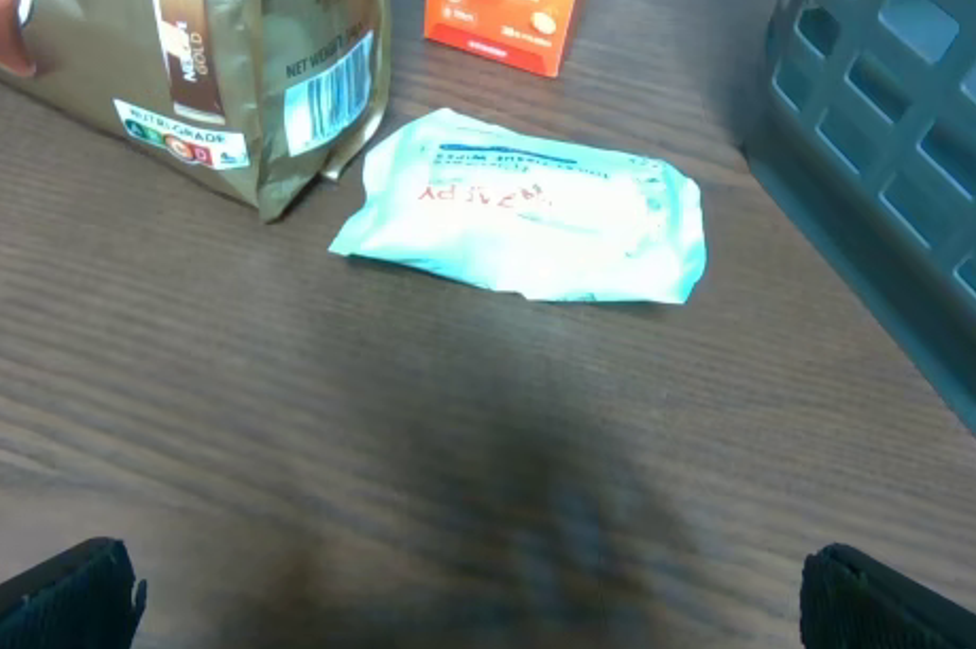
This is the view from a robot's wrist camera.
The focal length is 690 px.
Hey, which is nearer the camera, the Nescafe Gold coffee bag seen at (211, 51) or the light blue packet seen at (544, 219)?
The Nescafe Gold coffee bag, I think.

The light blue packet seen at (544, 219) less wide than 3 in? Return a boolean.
true

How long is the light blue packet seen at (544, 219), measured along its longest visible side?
Somewhere around 12.6 cm.

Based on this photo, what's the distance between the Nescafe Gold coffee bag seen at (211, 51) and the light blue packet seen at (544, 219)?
That's roughly 11.5 cm.

